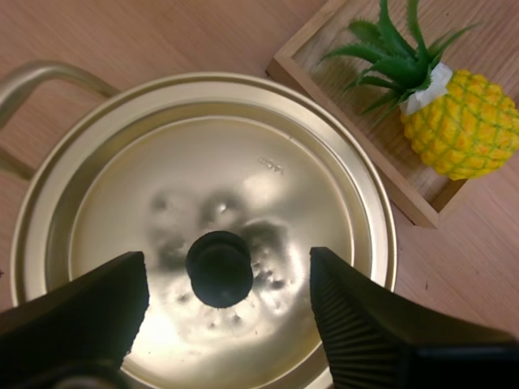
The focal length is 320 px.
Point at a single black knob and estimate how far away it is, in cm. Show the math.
Location: (220, 268)
Opposite edges: (189, 278), (251, 260)
Size in the image = sqrt((251 - 189)^2 + (278 - 260)^2) = 65 px
True size: about 2.4 cm
Depth = focal length * true size / size in the image = 320 * 2.4 / 65 = 11.8 cm
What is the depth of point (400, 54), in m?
0.174
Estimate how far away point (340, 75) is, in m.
0.220
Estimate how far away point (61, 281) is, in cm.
13.8
